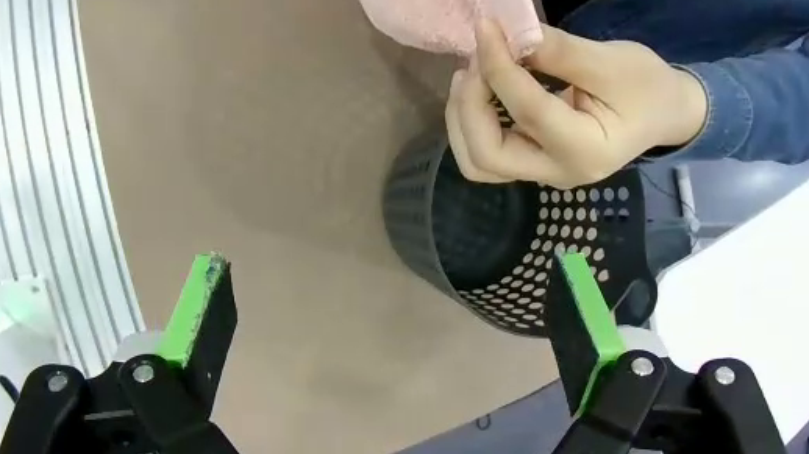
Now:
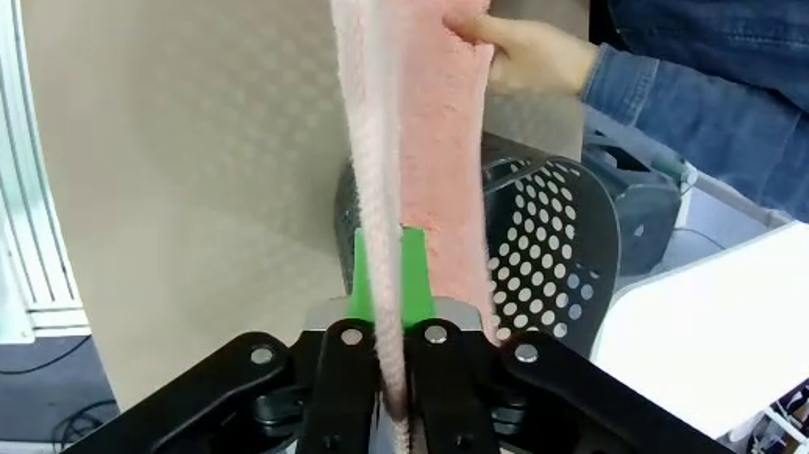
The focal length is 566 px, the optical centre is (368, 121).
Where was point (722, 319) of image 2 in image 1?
[762, 292]
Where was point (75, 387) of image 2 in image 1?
out of view
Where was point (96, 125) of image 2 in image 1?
[161, 169]
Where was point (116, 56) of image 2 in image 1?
[175, 106]
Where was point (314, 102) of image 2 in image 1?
[348, 127]
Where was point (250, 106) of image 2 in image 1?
[295, 137]
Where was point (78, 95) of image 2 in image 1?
[143, 143]
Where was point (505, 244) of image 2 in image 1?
[539, 226]
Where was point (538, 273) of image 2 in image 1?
[576, 229]
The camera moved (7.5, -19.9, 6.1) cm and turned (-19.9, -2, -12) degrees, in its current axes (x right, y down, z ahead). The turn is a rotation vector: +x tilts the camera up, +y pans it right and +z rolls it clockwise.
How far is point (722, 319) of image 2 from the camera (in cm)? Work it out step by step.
In image 1: (762, 292)
Lens distortion: too large to triangulate
Depth ≈ 86.8 cm
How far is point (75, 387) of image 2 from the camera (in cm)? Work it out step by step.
In image 1: out of view, so can't triangulate
Depth ≈ 159.5 cm
